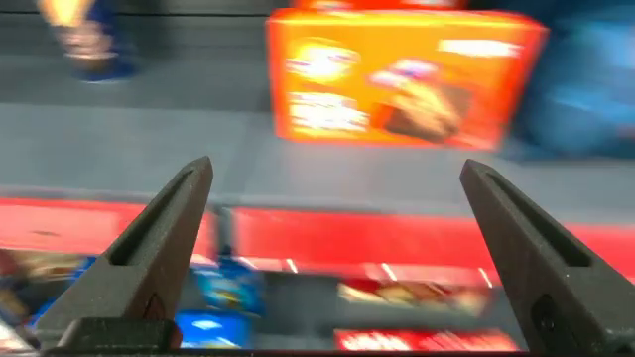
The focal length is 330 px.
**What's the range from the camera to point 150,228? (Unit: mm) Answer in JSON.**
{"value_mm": 88}

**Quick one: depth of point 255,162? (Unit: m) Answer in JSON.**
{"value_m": 0.26}

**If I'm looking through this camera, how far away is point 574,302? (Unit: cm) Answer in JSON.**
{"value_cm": 7}

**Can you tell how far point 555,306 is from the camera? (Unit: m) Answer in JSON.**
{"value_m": 0.07}

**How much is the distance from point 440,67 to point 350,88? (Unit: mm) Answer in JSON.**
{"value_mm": 65}

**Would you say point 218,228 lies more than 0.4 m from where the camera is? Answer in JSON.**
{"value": false}

